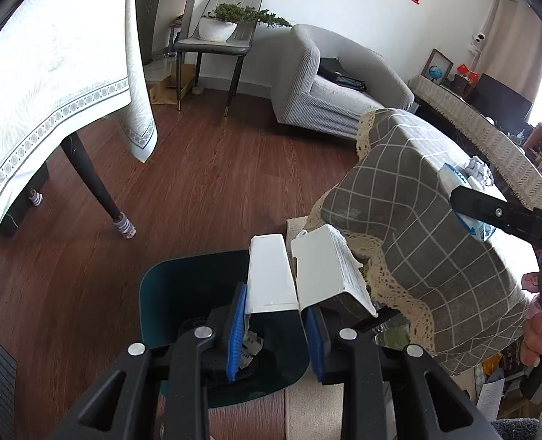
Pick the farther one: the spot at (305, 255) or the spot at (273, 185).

The spot at (273, 185)

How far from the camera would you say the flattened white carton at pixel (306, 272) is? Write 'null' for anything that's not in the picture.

116 millimetres

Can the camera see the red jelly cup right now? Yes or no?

No

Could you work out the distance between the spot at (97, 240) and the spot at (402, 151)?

799 millimetres

